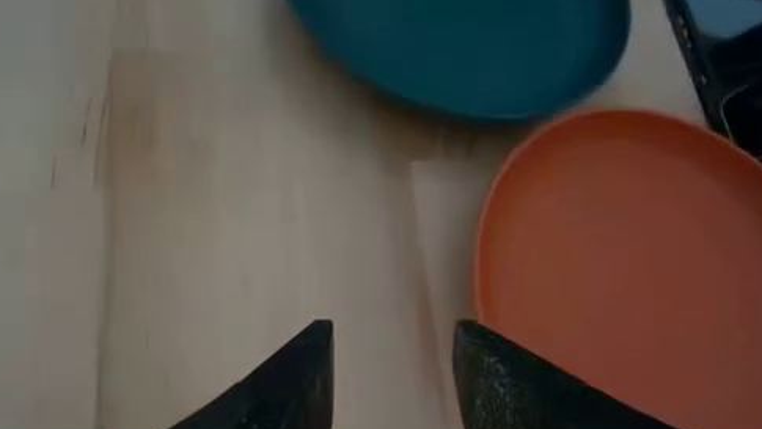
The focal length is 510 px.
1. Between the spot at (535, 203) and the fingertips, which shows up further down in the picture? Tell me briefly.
In the picture, the fingertips appear further down.
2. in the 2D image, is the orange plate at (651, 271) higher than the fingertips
Yes.
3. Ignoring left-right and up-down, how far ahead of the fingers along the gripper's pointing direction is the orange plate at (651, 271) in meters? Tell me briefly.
About 0.149 meters along the axis.
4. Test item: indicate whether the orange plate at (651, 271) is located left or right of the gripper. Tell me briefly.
Right, judging by the image.
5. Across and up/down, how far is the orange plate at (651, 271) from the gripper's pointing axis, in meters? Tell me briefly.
Go 0.143 meters right and 0.040 meters down.
